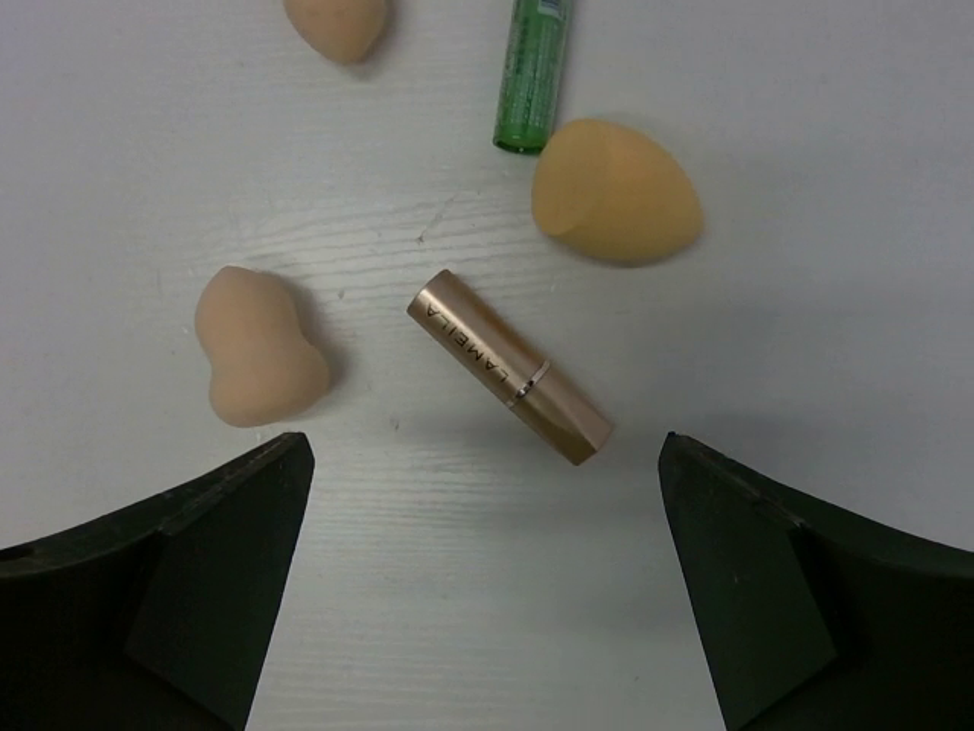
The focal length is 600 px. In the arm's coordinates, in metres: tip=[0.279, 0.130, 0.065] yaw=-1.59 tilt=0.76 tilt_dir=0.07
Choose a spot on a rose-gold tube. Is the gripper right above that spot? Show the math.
Rose-gold tube: pixel (510, 367)
Spot straight below the gripper: (498, 408)
Error right in the picture ≈ 0.005 m
Error up in the picture ≈ 0.014 m
Picture right, in the arm's axes = (cos(yaw), sin(yaw)) = (cos(-1.59), sin(-1.59)) = (-0.019, -1.000)
Picture up, in the arm's axes = (-sin(yaw), cos(yaw)) = (1.000, -0.019)
Move = error right × picture right + error up × picture up = 0.005 × (-0.019, -1.000) + 0.014 × (1.000, -0.019) = (0.014, -0.005) m
Goal = tip + move = (0.279, 0.130) + (0.014, -0.005) = (0.293, 0.125) m
Length of the move = √(0.014² + (-0.005)²) = 0.015 m
Lined up (within 0.02 m)? 0.015 < 0.02, so yes
